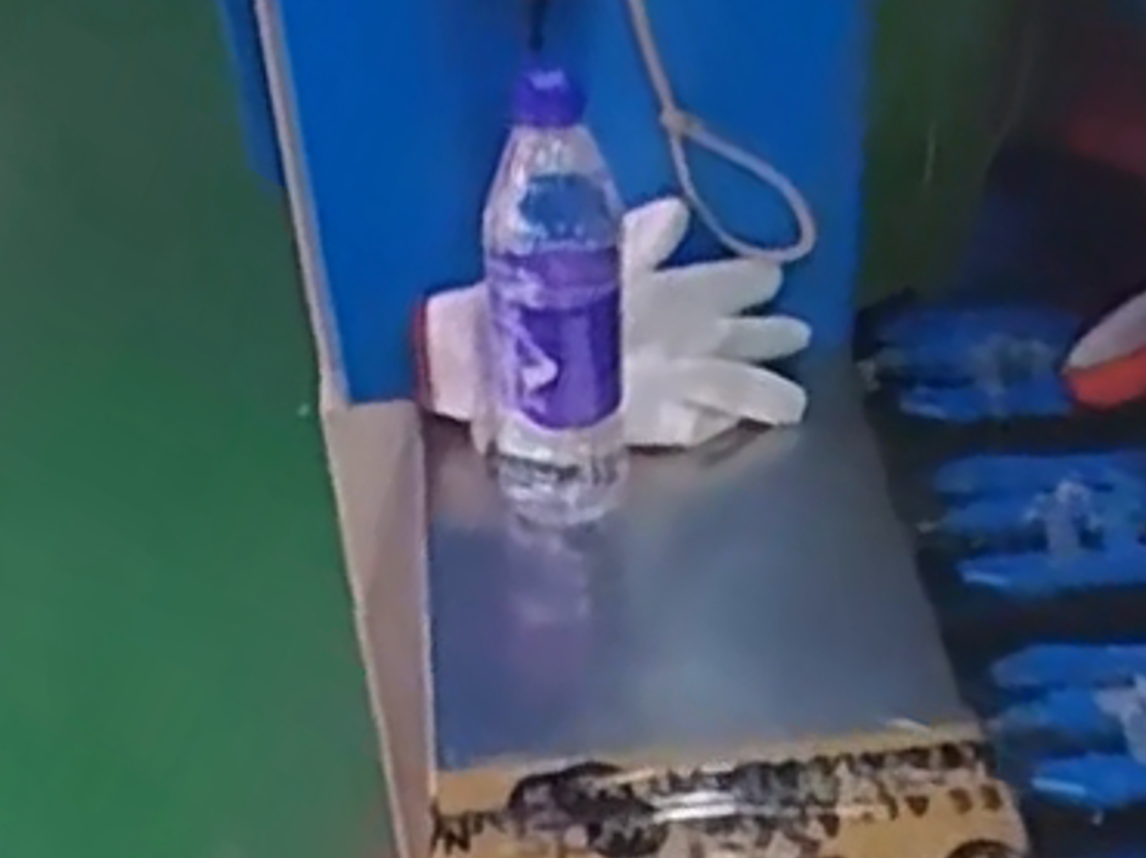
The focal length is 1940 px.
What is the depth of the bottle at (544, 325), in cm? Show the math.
Edge pixels: (553, 68), (553, 527)
Actual size ≈ 22.1 cm
Size in pixels = 527 − 68 = 459 px
Depth = focal length × actual size ÷ size in pixels = 1940 × 22.1 ÷ 459 = 93.4 cm
